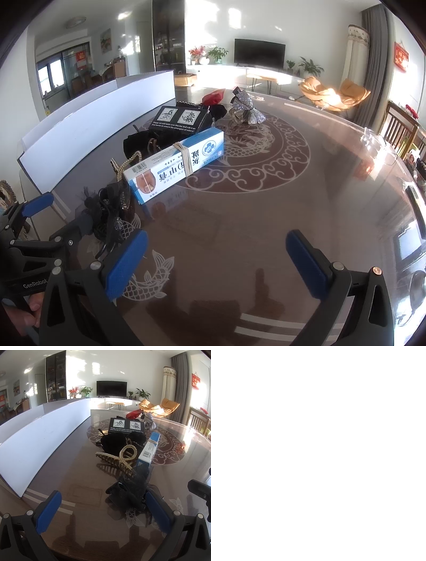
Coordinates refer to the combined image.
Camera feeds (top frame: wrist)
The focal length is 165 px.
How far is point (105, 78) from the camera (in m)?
2.93
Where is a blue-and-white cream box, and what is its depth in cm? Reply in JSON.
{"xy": [176, 164], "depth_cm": 19.4}
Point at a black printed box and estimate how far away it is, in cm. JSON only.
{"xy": [178, 119], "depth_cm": 25.6}
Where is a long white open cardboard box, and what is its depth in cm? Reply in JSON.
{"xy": [87, 133], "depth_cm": 25.4}
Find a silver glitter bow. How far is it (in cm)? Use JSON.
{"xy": [245, 108], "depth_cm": 30.4}
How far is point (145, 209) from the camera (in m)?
0.18
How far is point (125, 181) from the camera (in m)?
0.16
